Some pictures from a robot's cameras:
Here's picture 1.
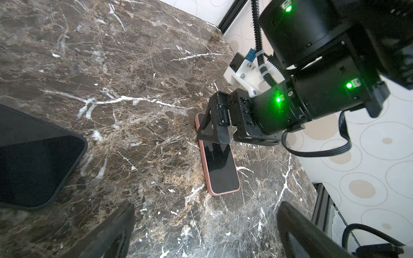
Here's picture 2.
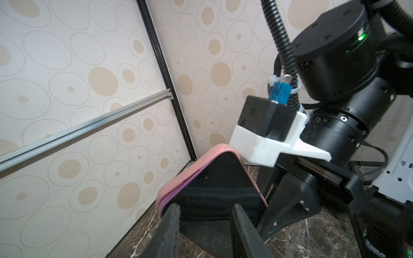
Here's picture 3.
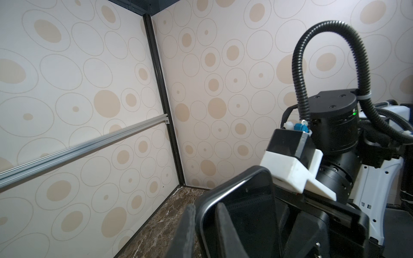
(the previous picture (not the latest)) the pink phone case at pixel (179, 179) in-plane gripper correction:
2 centimetres left, 1 centimetre up.
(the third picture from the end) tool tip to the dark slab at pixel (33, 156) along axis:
6 centimetres.
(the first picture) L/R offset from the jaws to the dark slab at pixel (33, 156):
16 centimetres left.
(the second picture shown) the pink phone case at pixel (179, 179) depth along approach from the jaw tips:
2 centimetres.
